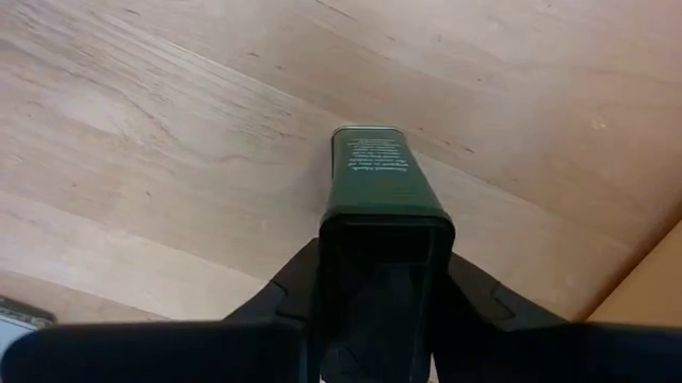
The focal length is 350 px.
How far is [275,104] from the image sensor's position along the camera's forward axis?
13.9 cm

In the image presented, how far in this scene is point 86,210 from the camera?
15.9cm

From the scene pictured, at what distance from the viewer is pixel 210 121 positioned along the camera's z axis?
142 mm

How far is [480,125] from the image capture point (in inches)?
5.59

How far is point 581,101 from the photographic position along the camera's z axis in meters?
0.138

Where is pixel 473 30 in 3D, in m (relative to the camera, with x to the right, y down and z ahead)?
(0.049, -0.060, 0.127)

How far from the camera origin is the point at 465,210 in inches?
6.25

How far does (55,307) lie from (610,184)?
0.282 m

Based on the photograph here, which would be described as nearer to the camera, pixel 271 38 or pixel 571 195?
pixel 271 38

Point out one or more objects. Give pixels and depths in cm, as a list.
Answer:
- dark green spice tin [379, 202]: 7.8 cm

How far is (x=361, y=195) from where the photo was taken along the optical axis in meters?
0.082

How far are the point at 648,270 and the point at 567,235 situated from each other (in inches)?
1.80

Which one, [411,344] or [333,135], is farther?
[333,135]

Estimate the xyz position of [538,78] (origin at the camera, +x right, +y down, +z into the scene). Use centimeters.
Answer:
(7.7, -4.5, 13.4)

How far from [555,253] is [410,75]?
114 mm

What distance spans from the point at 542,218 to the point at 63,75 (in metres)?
0.213

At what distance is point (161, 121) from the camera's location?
142 millimetres

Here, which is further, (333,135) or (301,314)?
(333,135)
